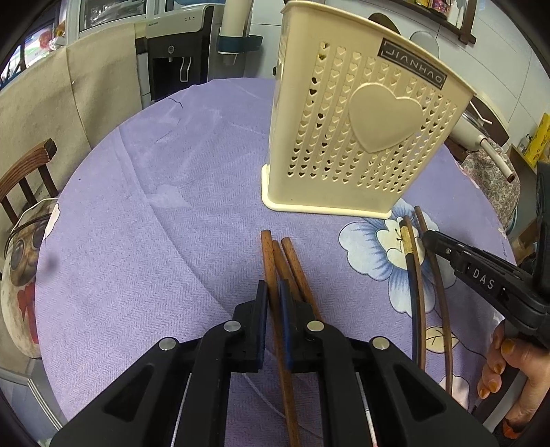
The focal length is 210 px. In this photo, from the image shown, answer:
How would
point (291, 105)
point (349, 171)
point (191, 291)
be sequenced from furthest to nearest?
point (349, 171)
point (191, 291)
point (291, 105)

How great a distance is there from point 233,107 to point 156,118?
0.122 metres

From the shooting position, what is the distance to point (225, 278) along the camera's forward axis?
0.135m

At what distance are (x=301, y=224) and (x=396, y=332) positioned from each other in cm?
11.6

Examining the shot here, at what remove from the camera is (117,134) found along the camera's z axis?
22.1cm

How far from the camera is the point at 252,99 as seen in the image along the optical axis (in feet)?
1.035

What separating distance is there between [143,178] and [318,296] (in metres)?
0.193

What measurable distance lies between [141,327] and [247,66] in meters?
0.976

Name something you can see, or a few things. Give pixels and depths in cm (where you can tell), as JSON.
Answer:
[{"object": "cream utensil holder", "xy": [358, 120], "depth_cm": 10.8}, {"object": "wooden chair", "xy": [28, 172]}]

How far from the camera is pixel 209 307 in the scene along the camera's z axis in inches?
4.79

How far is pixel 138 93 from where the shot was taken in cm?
60.5

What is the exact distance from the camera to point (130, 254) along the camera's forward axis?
0.131 m

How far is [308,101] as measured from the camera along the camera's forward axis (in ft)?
0.332

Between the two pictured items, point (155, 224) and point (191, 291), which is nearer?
point (191, 291)

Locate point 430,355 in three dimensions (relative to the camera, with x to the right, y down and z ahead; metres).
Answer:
(0.127, 0.101, 0.114)

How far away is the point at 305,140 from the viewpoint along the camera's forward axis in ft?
0.404

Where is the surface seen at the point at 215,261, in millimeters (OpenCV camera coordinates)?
(-41, 21, 141)

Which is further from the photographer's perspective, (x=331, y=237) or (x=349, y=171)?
(x=331, y=237)
